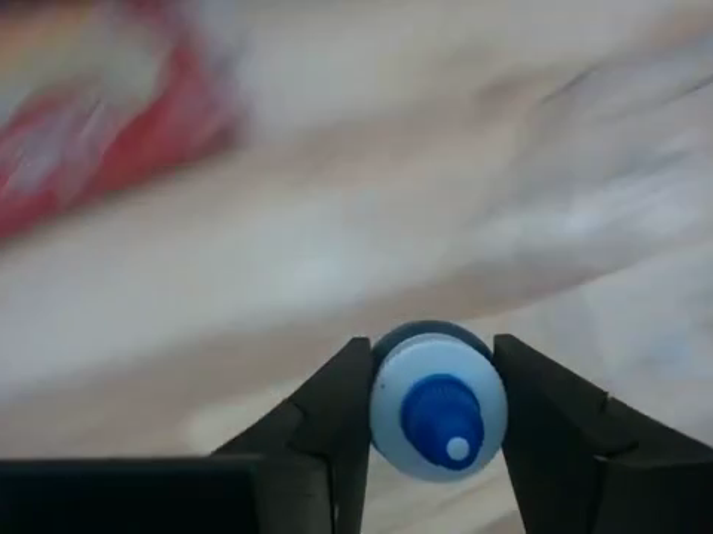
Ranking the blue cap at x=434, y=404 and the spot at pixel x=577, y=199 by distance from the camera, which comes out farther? spot at pixel x=577, y=199
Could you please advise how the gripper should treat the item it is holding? Grip gently, avoid squeezing hard.
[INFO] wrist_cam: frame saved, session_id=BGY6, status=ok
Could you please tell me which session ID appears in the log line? The session ID in the log line is BGY6.
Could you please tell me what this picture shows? It shows a view from above of a black gripper holding a white, round container with a blue tip, with a blurred light surface, a red item and a shiny, clear-looking item in the background.
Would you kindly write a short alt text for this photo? A dark gripper holds a small white bottle with a blue top above a blurry, pale surface.
